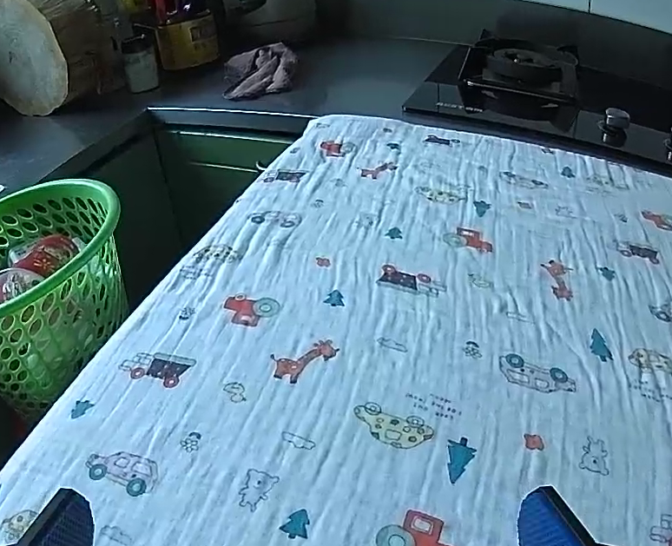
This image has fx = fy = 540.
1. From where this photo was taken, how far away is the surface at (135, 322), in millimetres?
I'd estimate 413 mm.
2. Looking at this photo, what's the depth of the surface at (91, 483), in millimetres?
It's roughly 294 mm from the lens.
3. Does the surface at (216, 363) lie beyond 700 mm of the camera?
No
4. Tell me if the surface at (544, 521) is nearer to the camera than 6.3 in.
Yes
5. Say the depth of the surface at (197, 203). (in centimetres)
96.8 cm, roughly.
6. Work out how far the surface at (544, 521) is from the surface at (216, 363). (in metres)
Just about 0.305 m.
